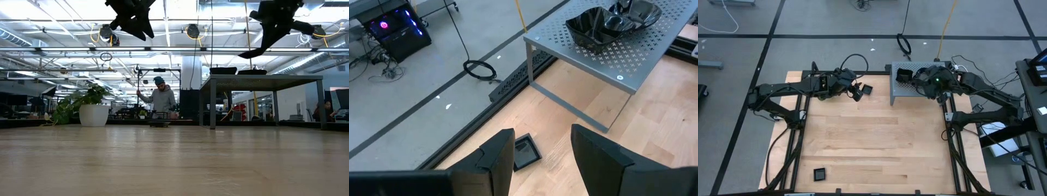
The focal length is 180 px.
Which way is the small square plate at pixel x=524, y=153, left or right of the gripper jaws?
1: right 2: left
2
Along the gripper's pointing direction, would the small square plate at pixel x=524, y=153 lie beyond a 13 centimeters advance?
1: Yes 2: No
1
